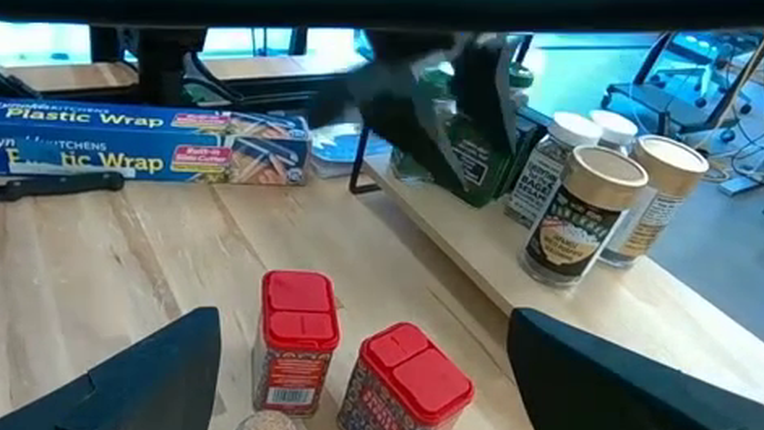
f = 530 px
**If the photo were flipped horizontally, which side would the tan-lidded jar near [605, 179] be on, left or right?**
left

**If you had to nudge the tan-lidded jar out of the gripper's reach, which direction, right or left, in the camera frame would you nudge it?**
right

